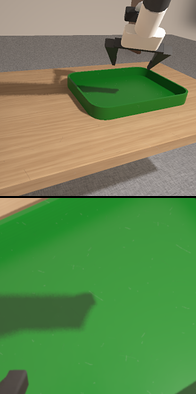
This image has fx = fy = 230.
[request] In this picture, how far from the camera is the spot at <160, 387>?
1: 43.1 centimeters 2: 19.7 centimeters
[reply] 2
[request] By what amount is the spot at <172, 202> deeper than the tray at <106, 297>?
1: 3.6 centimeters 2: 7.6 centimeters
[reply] 1
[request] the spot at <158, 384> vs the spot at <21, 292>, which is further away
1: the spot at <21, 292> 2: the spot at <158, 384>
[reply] 1
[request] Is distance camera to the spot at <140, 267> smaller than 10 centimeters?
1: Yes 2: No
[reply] 2
